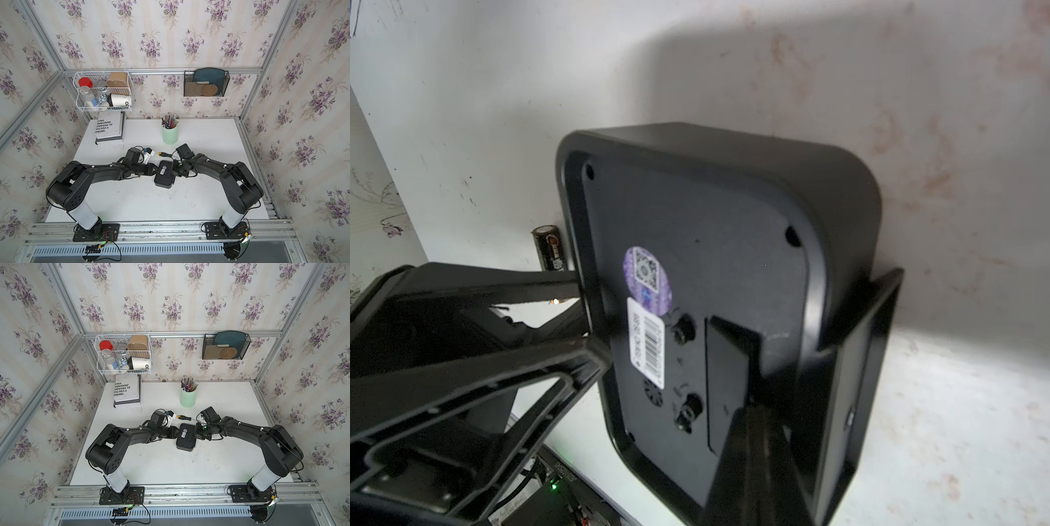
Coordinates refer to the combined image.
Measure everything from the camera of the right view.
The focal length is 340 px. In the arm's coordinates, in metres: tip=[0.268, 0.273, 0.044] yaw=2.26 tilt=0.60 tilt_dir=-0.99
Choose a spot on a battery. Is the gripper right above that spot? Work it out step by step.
Battery: pixel (550, 249)
Going straight down, the gripper lands at: (810, 346)
Error right in the picture ≈ -0.168 m
Error up in the picture ≈ -0.006 m (measured parallel to the ground, though from here the point appears above the landing spot)
Picture right, in the arm's axes = (cos(yaw), sin(yaw)) = (cos(2.26), sin(2.26)) = (-0.636, 0.772)
Picture up, in the arm's axes = (-sin(yaw), cos(yaw)) = (-0.772, -0.636)
Move = error right · picture right + error up · picture up = -0.168 · (-0.636, 0.772) + (-0.006) · (-0.772, -0.636) = (0.111, -0.126) m
Target = tip + move = (0.268, 0.273) + (0.111, -0.126) = (0.379, 0.147) m
Distance to move = √(0.111² + (-0.126)²) = 0.168 m
Lined up (within 0.02 m)? 0.168 ≥ 0.02, so no
